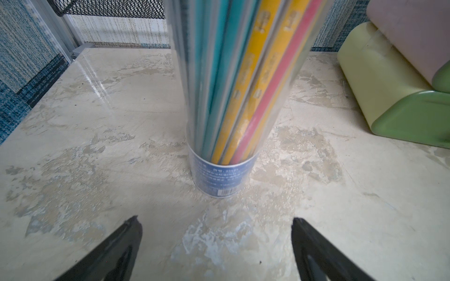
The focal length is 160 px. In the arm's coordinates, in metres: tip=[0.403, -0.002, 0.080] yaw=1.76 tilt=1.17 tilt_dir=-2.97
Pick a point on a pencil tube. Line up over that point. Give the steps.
Pencil tube: at (220, 101)
Going straight down, the gripper lands at: (215, 243)
Gap right in the picture ≈ -0.001 m
Gap up in the picture ≈ 0.038 m
Picture right, in the arm's axes = (cos(yaw), sin(yaw)) = (cos(1.76), sin(1.76)) = (-0.188, 0.982)
Picture up, in the arm's axes = (-sin(yaw), cos(yaw)) = (-0.982, -0.188)
Move = gap right * picture right + gap up * picture up = -0.001 * (-0.188, 0.982) + 0.038 * (-0.982, -0.188) = (-0.037, -0.008) m
Goal = tip + move = (0.403, -0.002) + (-0.037, -0.008) = (0.366, -0.010) m
Length of the move = sqrt((-0.037)^2 + (-0.008)^2) = 0.038 m
Lined up before moving (within 0.02 m)? 0.038 >= 0.02, so no
